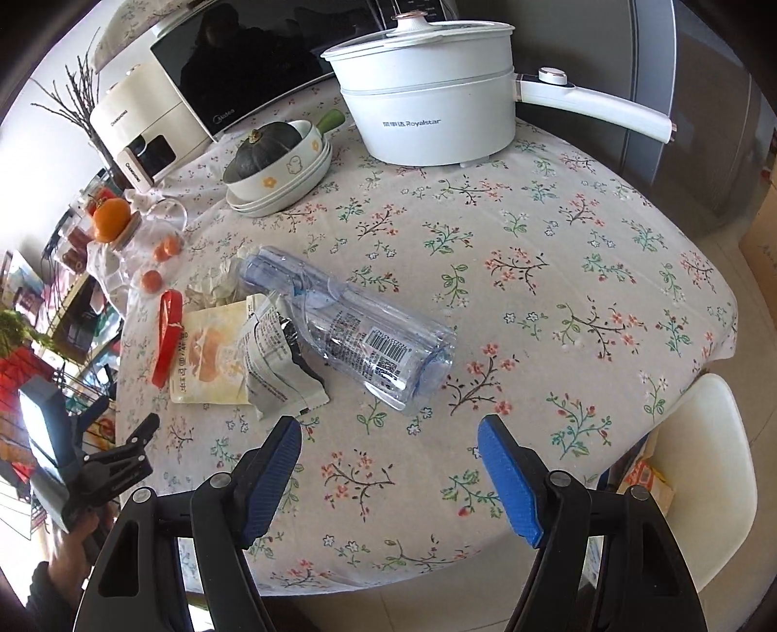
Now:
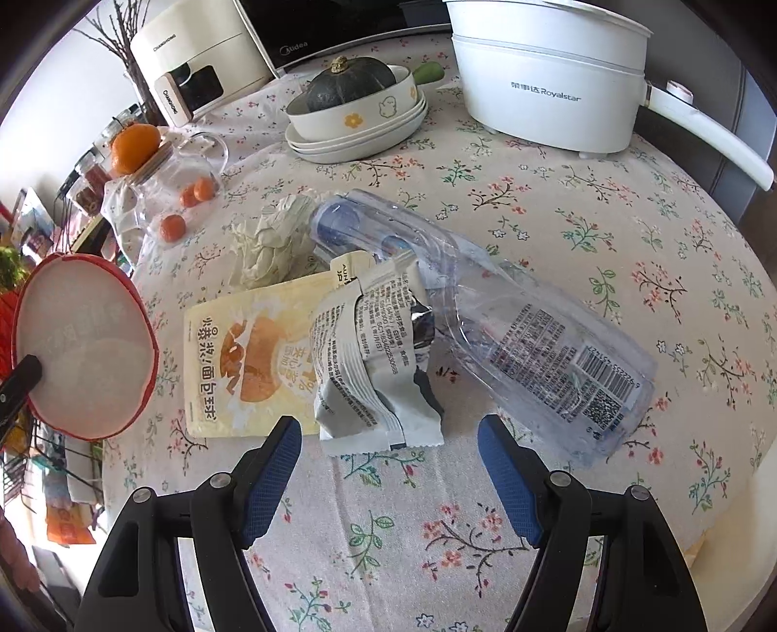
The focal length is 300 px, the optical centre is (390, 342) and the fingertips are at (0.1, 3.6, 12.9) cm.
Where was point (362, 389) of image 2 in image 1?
[268, 375]
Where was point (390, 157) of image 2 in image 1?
[303, 205]
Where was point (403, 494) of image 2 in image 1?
[308, 447]
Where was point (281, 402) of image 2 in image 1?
[219, 383]
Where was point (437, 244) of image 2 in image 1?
[300, 280]
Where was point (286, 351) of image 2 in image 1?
[223, 351]
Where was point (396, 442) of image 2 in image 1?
[302, 408]
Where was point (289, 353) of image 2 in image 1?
[224, 352]
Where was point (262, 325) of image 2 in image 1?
[211, 333]
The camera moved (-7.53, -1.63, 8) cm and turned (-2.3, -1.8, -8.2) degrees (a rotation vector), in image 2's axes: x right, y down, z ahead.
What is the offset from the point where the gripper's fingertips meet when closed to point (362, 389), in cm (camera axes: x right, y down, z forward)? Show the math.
In image 1: (268, 375)
Lens distortion: too large to triangulate
Estimated depth ≈ 12.9 cm
Right of the camera = (x - centre x) · depth / focal length = (362 - 390) · 12.9 / 300 = -1.2 cm
Down from the camera = (y - centre y) · depth / focal length = (389 - 342) · 12.9 / 300 = 2.0 cm
From the fingertips = (right, down, depth) - fingertips = (-1.2, 2.0, 12.9) - (0.1, 3.6, 12.9) = (-1.3, -1.6, 0.0) cm
Between the fingers? maybe
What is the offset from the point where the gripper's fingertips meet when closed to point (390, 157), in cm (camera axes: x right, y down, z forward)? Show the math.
In image 1: (303, 205)
Lens distortion: too large to triangulate
Estimated depth ≈ 26.5 cm
Right of the camera ≈ -0.1 cm
Down from the camera ≈ -18.9 cm
From the fingertips = (right, down, depth) - fingertips = (-0.1, -18.9, 26.5) - (0.1, 3.6, 12.9) = (-0.2, -22.5, 13.6) cm
Between the fingers? no
